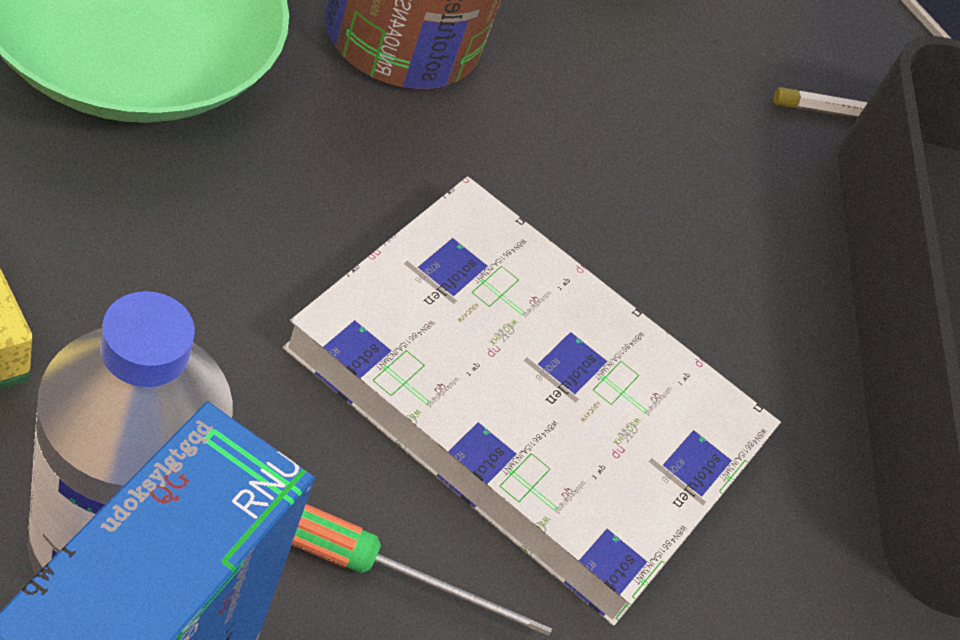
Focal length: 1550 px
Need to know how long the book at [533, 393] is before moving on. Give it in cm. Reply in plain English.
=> In the real world, the longest dimension of the book at [533, 393] is about 19.5 cm.
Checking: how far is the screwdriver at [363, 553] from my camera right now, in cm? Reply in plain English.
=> The screwdriver at [363, 553] sits 64.3 cm from the camera.
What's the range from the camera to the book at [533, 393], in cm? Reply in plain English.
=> The estimated depth of the book at [533, 393] from the camera is 70.6 cm.
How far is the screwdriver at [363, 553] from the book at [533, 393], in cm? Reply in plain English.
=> A straight line from the screwdriver at [363, 553] to the book at [533, 393] would be 11.5 cm long.
